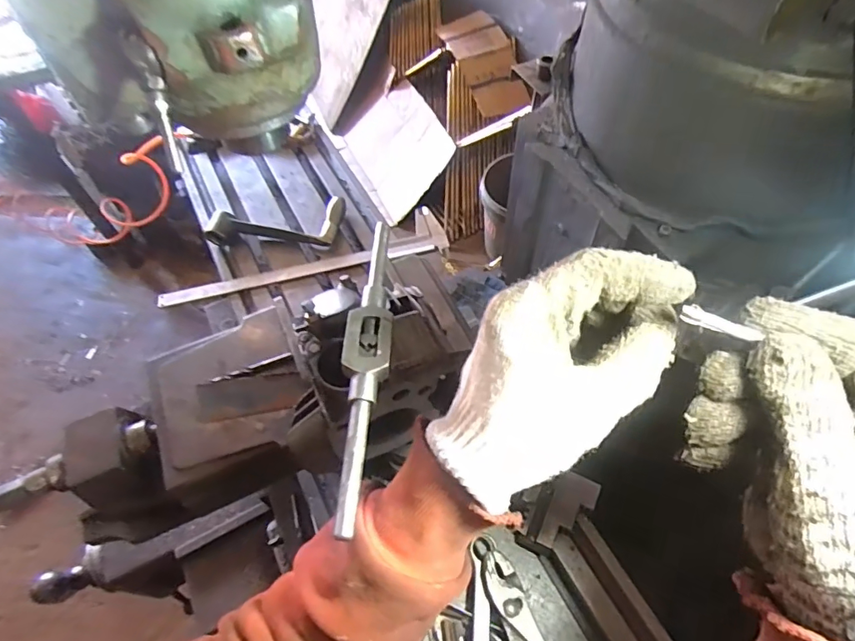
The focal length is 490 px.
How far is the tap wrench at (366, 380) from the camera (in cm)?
28.5
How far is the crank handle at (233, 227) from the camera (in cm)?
71.4
